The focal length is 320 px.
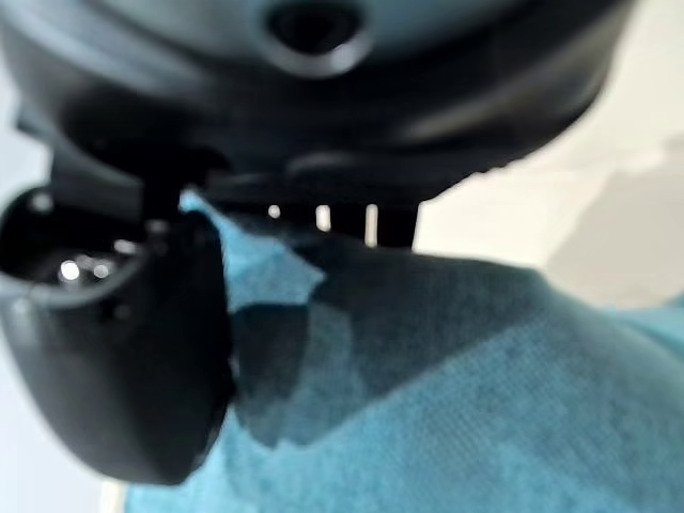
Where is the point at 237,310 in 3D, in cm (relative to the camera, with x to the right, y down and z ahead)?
(-3.5, 1.4, 10.8)

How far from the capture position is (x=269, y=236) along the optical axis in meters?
0.110

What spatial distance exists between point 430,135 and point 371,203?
31mm

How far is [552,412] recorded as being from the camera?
10.1cm

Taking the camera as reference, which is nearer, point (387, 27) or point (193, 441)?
point (387, 27)

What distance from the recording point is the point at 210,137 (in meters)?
0.060

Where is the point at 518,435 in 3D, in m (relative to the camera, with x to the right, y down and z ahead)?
(0.053, 0.050, 0.096)

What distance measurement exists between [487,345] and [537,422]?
2.6 cm

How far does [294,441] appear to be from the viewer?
96 millimetres

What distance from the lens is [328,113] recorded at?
0.184 feet

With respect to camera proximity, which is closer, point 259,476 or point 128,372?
point 128,372

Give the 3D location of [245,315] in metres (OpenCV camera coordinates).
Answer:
(-0.032, 0.016, 0.107)

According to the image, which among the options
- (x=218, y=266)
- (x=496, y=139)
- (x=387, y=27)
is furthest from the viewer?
(x=218, y=266)

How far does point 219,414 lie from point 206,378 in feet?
0.048

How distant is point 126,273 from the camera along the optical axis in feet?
0.228

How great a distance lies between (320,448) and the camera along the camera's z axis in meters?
0.094

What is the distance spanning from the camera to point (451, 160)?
0.072 meters

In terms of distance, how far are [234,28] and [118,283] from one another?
5.4 cm

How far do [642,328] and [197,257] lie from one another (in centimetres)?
17.2

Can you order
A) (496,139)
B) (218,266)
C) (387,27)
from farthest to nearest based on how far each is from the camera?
1. (218,266)
2. (496,139)
3. (387,27)

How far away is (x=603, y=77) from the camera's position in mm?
66

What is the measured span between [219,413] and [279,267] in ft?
0.161
